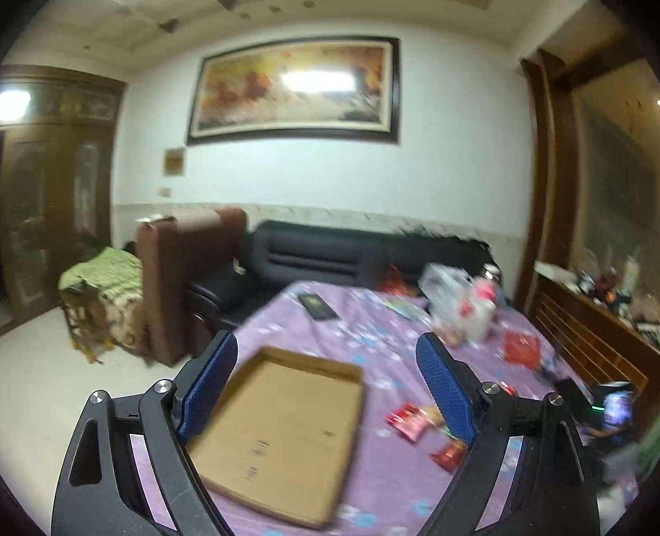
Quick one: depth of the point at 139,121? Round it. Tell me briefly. Its depth is about 2.0 metres.
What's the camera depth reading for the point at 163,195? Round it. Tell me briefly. It's about 2.2 metres away.
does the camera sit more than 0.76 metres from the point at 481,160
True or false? true
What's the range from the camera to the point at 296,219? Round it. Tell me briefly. Approximately 2.0 metres.
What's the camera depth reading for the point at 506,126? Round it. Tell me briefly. Close to 1.5 metres.
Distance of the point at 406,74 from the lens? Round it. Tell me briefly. That's 1.6 metres.
